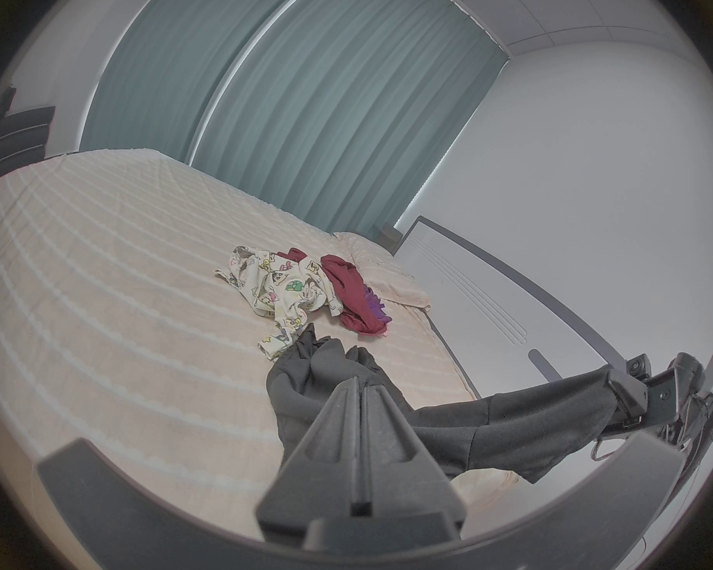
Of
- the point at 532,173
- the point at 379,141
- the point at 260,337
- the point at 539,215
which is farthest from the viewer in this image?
the point at 379,141

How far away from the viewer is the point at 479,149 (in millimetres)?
1104

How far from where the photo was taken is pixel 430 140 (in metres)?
1.421

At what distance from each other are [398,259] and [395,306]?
0.592 m

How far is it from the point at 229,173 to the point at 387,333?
1.613 metres

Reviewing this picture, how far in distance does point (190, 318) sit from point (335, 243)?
1.003 meters

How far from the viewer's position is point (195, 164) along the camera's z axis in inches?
45.62

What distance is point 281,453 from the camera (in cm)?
23.5

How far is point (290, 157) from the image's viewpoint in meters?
1.318

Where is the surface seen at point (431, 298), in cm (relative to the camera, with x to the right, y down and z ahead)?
(39.9, 7.3, 102.9)

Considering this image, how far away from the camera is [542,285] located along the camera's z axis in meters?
0.557

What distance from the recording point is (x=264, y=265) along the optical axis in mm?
512

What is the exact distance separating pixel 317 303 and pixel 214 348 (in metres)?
0.263

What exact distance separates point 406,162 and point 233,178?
55.65 inches

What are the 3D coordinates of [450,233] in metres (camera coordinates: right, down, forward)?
(0.548, -0.296, 1.082)

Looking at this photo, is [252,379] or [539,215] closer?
[252,379]

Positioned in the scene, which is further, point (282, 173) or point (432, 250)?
point (282, 173)

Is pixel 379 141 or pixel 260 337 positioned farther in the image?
pixel 379 141

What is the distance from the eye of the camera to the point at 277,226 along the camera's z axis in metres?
0.946

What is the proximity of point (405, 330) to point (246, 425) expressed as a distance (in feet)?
2.206

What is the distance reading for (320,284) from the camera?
53.2cm

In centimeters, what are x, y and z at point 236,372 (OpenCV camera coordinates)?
(-20.7, 15.2, 30.2)

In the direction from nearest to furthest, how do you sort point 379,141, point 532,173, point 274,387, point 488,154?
point 274,387 < point 532,173 < point 488,154 < point 379,141
